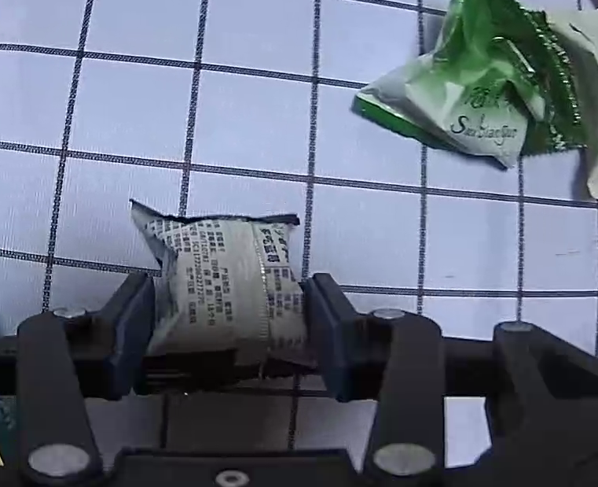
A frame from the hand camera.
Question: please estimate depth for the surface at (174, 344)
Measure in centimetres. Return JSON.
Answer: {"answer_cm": 14.6}

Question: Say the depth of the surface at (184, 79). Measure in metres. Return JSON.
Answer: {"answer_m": 0.191}

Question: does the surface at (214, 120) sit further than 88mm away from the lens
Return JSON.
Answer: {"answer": true}

